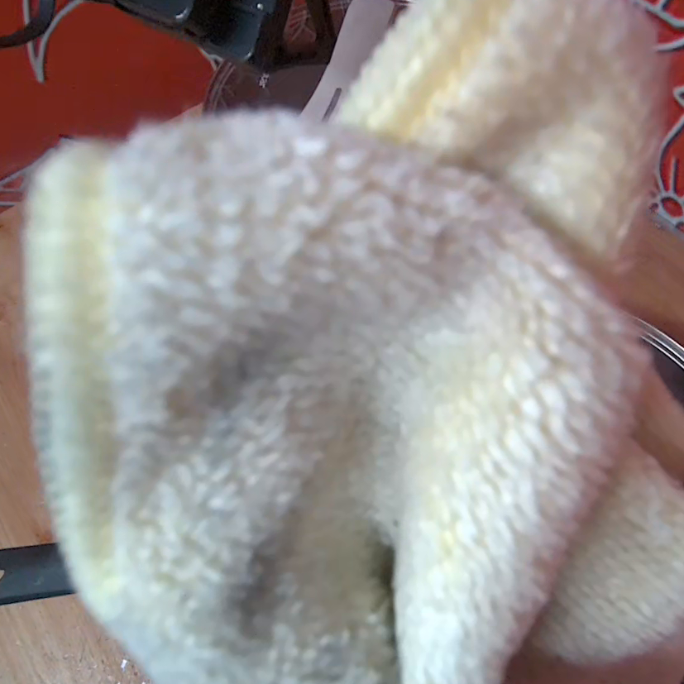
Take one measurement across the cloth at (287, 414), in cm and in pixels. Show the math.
Real size: about 6.4 cm
Opposite edges: (43, 474), (637, 329)
Apparent size = sqrt((637 - 43)^2 + (474 - 329)^2) = 611 px
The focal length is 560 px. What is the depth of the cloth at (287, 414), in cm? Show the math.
Distance from the camera = focal length * real size / apparent size = 560 * 6.4 / 611 = 5.9 cm
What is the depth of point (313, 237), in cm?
5.3
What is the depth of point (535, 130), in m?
0.062
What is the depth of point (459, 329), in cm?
6.1
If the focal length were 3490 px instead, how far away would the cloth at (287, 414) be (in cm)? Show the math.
Distance from the camera = focal length * real size / apparent size = 3490 * 6.4 / 611 = 36.6 cm
